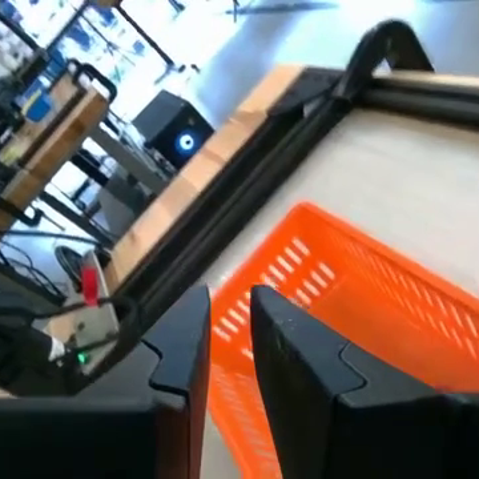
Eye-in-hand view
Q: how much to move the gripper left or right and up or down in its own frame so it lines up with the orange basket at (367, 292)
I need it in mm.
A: Move 88 mm to the right and 61 mm down.
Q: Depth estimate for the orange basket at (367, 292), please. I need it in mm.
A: About 252 mm.
